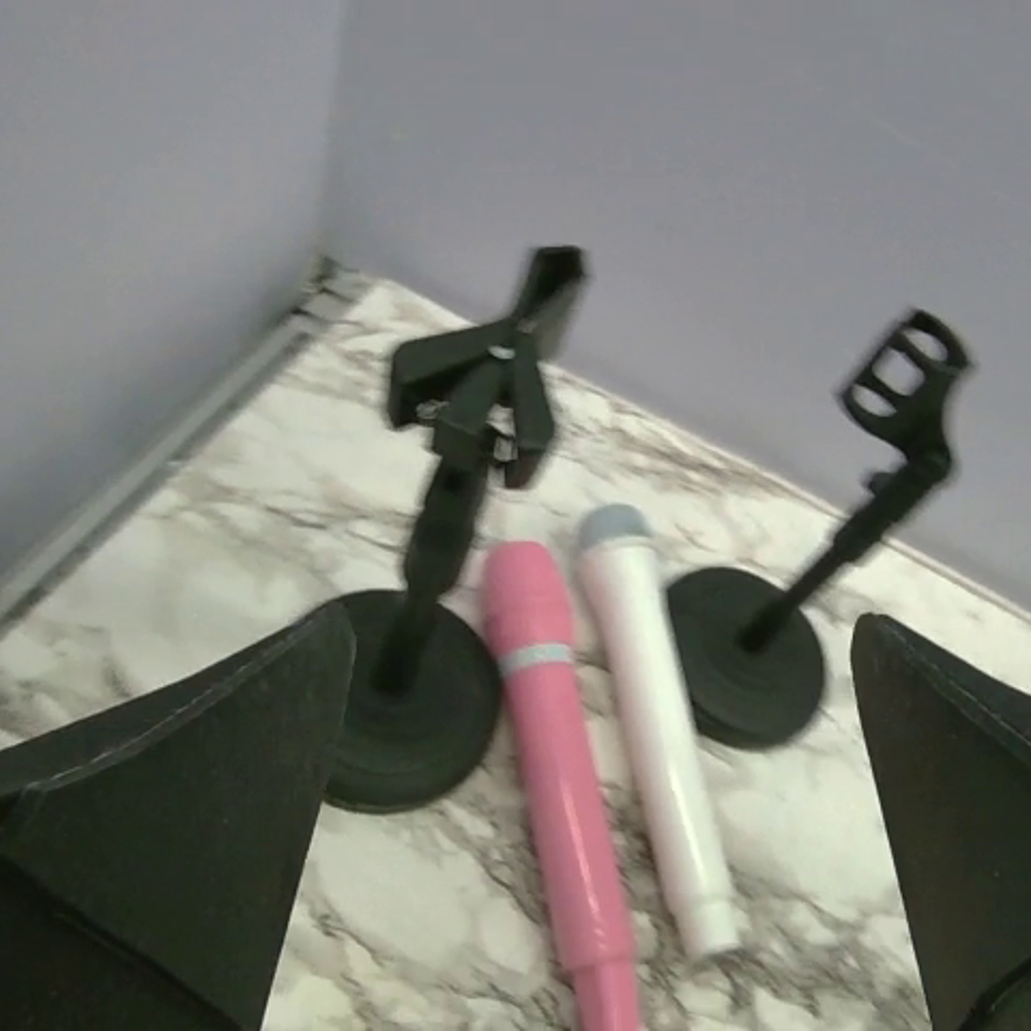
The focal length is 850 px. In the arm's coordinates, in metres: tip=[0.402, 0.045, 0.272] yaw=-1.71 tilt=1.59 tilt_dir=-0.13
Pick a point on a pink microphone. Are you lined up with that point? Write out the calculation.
Pink microphone: pixel (529, 617)
Going straight down, the gripper lands at: (366, 975)
Error right in the picture: about 0.040 m
Error up in the picture: about 0.154 m
Picture right, in the arm's axes = (cos(yaw), sin(yaw)) = (cos(-1.71), sin(-1.71)) = (-0.139, -0.990)
Picture up, in the arm's axes = (-sin(yaw), cos(yaw)) = (0.990, -0.139)
Move = error right * picture right + error up * picture up = 0.040 * (-0.139, -0.990) + 0.154 * (0.990, -0.139) = (0.147, -0.061) m
Target = tip + move = (0.402, 0.045) + (0.147, -0.061) = (0.549, -0.016) m
Length of the move = sqrt(0.147^2 + (-0.061)^2) = 0.159 m
Lined up (within 0.02 m)? 0.159 >= 0.02, so no
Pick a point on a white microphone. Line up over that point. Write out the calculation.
White microphone: pixel (619, 570)
Going straight down, the gripper lands at: (366, 975)
Error right in the picture: about 0.087 m
Error up in the picture: about 0.196 m
Picture right, in the arm's axes = (cos(yaw), sin(yaw)) = (cos(-1.71), sin(-1.71)) = (-0.139, -0.990)
Picture up, in the arm's axes = (-sin(yaw), cos(yaw)) = (0.990, -0.139)
Move = error right * picture right + error up * picture up = 0.087 * (-0.139, -0.990) + 0.196 * (0.990, -0.139) = (0.182, -0.113) m
Target = tip + move = (0.402, 0.045) + (0.182, -0.113) = (0.584, -0.068) m
Length of the move = sqrt(0.182^2 + (-0.113)^2) = 0.214 m
Lined up to begin with (within 0.02 m)? 0.214 >= 0.02, so no
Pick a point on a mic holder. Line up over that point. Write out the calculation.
Mic holder: pixel (424, 707)
Going straight down, the gripper lands at: (366, 975)
Error right in the picture: about 0.001 m
Error up in the picture: about 0.108 m
Picture right, in the arm's axes = (cos(yaw), sin(yaw)) = (cos(-1.71), sin(-1.71)) = (-0.139, -0.990)
Picture up, in the arm's axes = (-sin(yaw), cos(yaw)) = (0.990, -0.139)
Move = error right * picture right + error up * picture up = 0.001 * (-0.139, -0.990) + 0.108 * (0.990, -0.139) = (0.107, -0.016) m
Target = tip + move = (0.402, 0.045) + (0.107, -0.016) = (0.509, 0.029) m
Length of the move = sqrt(0.107^2 + (-0.016)^2) = 0.108 m
Lined up to begin with (within 0.02 m)? 0.108 >= 0.02, so no
